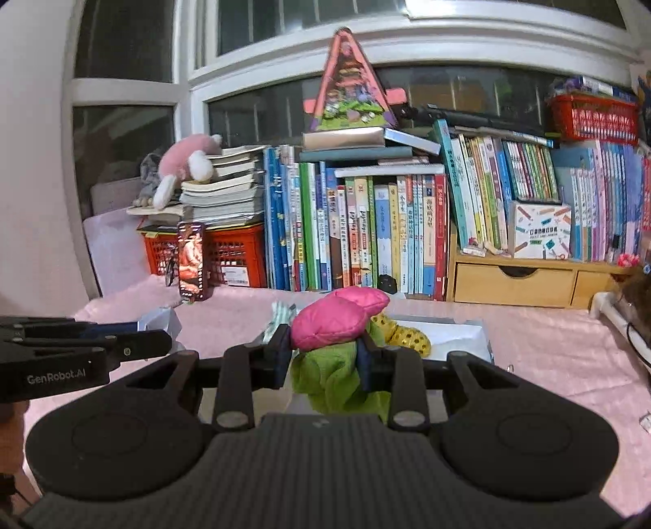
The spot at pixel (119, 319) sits 50 centimeters from the camera.
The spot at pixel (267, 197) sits 57 centimeters from the camera.
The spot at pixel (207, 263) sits 60 centimeters from the camera.
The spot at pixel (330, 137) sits 54 centimeters from the camera.
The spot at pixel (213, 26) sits 72 centimeters from the camera.
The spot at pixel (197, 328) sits 47 centimeters from the camera.
